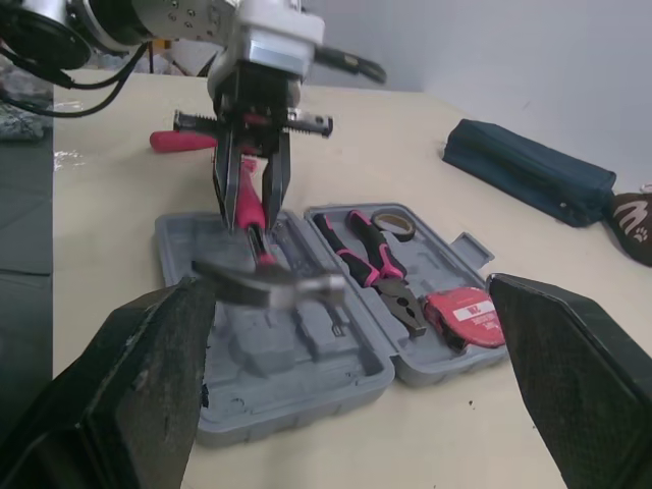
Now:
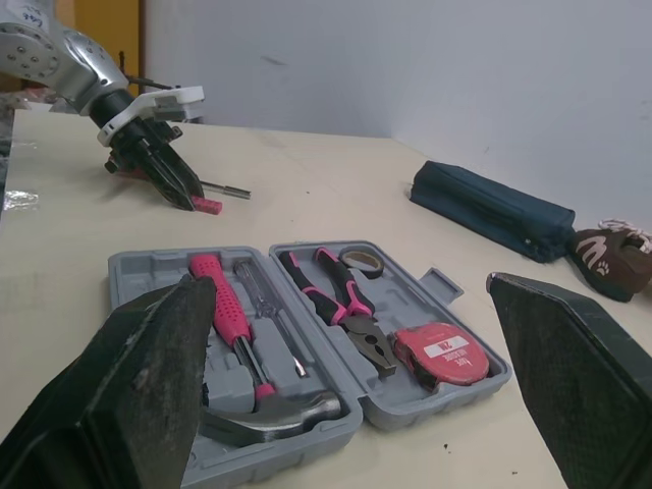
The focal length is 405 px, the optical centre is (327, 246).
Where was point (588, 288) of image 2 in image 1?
[623, 254]
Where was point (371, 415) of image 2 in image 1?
[402, 372]
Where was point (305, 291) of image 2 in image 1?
[339, 254]
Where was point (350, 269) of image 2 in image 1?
[383, 232]
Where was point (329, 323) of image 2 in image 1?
[363, 285]
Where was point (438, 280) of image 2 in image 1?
[469, 245]
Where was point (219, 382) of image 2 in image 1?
[263, 338]
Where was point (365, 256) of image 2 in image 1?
[397, 218]
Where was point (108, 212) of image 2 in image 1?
[150, 173]
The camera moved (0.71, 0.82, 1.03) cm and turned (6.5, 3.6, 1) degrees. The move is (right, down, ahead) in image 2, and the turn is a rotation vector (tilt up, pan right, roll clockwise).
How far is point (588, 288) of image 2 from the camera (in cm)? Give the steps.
Same point in image 1: (623, 254)
Lens distortion: small
Without the rotation = (623, 254) rotated by (-6.5, -3.6, -1) degrees = (588, 294)
Parallax in y = 294 - 288 = 6 px, too small to triangulate
Depth by eye: about 51.6 cm
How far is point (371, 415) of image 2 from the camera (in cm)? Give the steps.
Same point in image 1: (402, 372)
Lens distortion: small
Without the rotation = (402, 372) rotated by (-6.5, -3.6, -1) degrees = (381, 422)
Parallax in x = 381 - 371 = 10 px
Pixels from centre = 381 - 327 = 54 px
Depth = (focal length * move right - pixels from centre * move ahead) / parallax = (405 * 0.71 - 54 * 1.03) / 10 = (287.55 - 55.62) / 10 = 231.93 / 10 = 23.2 cm
